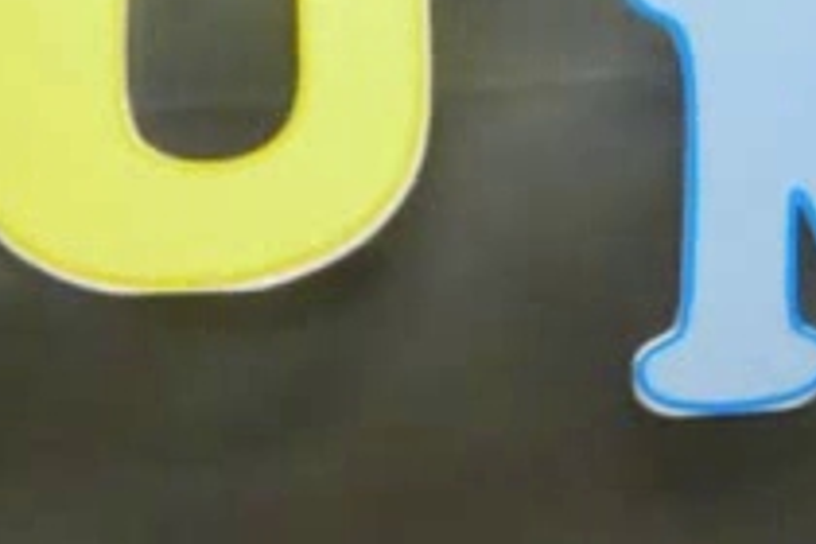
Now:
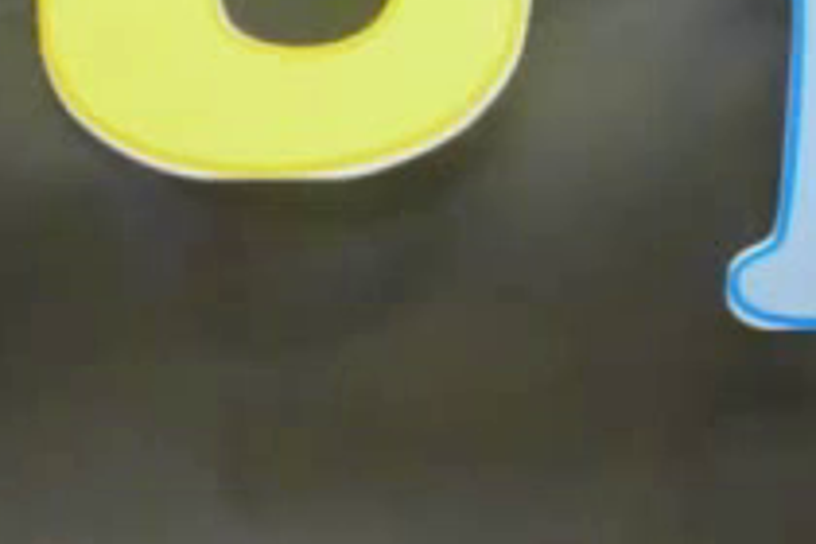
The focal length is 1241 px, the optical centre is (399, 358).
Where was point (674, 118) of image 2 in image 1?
[576, 214]
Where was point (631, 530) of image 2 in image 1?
out of view
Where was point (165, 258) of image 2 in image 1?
[87, 366]
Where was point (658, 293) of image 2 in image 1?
[568, 384]
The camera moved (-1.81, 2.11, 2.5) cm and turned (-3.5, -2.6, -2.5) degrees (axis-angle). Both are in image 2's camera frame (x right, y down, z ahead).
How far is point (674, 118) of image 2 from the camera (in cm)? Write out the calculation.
In image 1: (576, 214)
Lens distortion: too large to triangulate
Depth ≈ 72.1 cm
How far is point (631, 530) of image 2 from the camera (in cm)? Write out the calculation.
In image 1: out of view, so can't triangulate
Depth ≈ 76.7 cm
